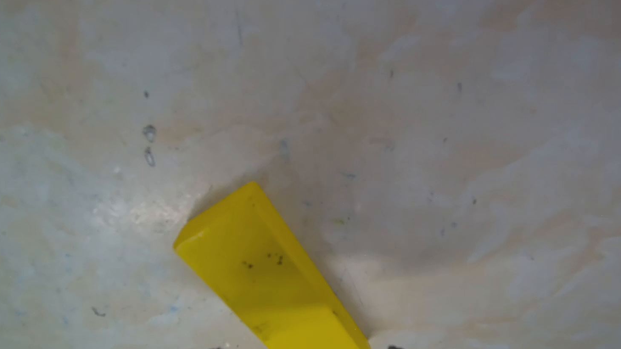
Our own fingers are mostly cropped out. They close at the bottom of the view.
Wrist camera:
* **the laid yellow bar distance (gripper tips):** 41 mm
